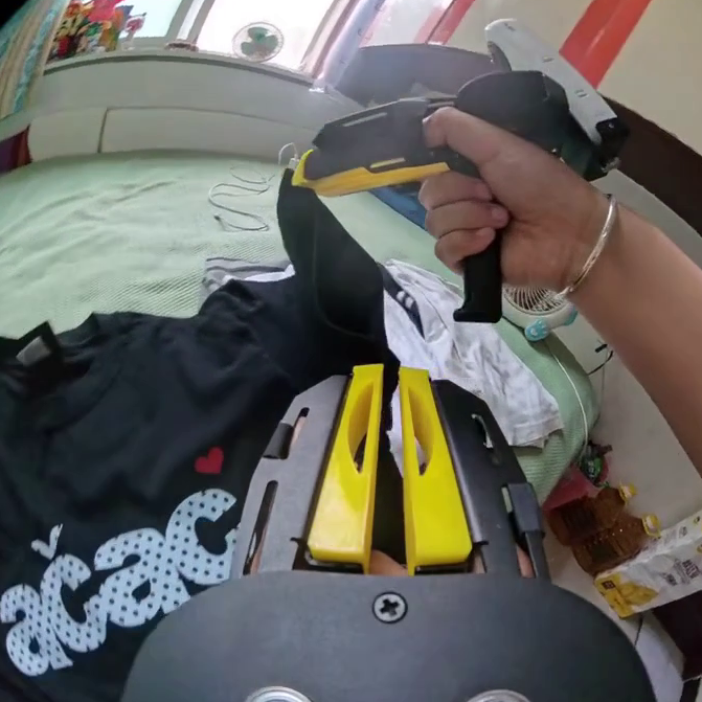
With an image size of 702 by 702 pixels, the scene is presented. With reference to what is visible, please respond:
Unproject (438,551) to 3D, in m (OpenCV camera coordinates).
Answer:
(0.019, 0.046, 0.056)

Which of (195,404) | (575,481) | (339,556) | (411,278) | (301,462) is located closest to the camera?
(339,556)

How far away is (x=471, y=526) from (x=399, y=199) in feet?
5.168

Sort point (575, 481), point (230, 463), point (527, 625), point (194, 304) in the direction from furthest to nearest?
point (575, 481)
point (194, 304)
point (230, 463)
point (527, 625)

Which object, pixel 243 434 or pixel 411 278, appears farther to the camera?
pixel 411 278

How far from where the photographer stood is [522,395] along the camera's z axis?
498 mm

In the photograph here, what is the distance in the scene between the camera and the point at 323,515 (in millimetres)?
67

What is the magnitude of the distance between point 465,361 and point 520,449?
0.200 metres

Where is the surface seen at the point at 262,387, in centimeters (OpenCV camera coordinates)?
(-9.3, 3.6, 29.8)

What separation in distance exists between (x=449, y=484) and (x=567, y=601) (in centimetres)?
4.3

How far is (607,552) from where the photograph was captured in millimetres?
758

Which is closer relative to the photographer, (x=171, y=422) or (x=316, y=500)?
(x=316, y=500)

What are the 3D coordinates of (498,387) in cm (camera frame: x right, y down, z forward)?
(24.8, 5.8, 45.1)

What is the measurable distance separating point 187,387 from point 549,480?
0.637m

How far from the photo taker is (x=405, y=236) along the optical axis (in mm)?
1092

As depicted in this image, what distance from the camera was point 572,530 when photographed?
89.3 centimetres

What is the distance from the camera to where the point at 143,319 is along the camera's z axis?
1.209 ft

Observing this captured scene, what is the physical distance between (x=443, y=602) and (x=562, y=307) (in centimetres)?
90.5

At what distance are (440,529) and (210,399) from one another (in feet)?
0.972

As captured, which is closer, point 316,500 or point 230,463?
point 316,500

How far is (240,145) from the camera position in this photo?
53.10 inches

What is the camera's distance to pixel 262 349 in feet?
1.075

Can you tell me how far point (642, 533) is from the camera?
67.5 centimetres
